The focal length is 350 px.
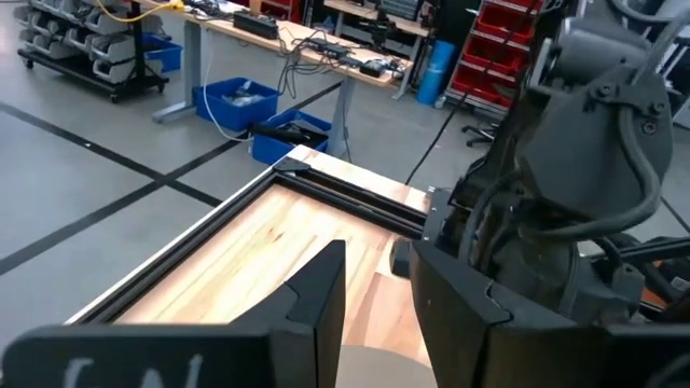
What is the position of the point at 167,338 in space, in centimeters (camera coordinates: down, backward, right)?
(1.4, -3.5, -1.8)

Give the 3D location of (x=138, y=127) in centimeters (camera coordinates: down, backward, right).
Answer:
(-46.9, -233.7, -141.3)

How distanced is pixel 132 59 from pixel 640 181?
307.2 centimetres

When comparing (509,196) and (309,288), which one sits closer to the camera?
(309,288)

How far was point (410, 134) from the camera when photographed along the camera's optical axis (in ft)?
10.940

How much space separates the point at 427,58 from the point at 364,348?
163.21 inches

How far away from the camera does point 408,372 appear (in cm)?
42.4

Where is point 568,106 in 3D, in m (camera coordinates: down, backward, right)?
(-0.045, -0.172, 0.110)

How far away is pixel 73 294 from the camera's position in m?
1.276

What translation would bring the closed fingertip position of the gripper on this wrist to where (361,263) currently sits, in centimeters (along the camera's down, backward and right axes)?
(8.8, -45.6, 1.2)

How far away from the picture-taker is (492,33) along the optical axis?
3.683 metres

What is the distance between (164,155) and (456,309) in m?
2.397

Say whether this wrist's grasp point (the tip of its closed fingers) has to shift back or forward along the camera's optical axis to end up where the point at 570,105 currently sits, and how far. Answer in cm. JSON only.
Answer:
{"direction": "forward", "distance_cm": 6.3}

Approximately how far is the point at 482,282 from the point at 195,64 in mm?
2930

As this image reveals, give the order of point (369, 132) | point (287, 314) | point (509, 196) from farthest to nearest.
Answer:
1. point (369, 132)
2. point (509, 196)
3. point (287, 314)

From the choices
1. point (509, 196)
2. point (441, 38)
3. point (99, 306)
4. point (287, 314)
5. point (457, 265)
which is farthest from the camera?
point (441, 38)

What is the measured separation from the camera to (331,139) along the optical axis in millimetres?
2313

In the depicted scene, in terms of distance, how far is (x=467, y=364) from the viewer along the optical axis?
0.066m

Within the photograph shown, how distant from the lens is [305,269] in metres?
0.082

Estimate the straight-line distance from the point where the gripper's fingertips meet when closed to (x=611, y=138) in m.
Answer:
0.139

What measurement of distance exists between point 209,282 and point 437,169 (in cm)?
258.3

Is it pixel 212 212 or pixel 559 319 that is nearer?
pixel 559 319

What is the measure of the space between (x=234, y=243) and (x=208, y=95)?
231.5 cm

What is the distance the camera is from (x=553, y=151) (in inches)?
6.79

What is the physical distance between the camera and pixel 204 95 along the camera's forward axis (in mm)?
2528

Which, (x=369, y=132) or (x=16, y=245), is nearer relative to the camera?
(x=16, y=245)

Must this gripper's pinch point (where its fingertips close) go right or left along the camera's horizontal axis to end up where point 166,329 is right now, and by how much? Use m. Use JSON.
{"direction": "left", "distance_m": 0.029}
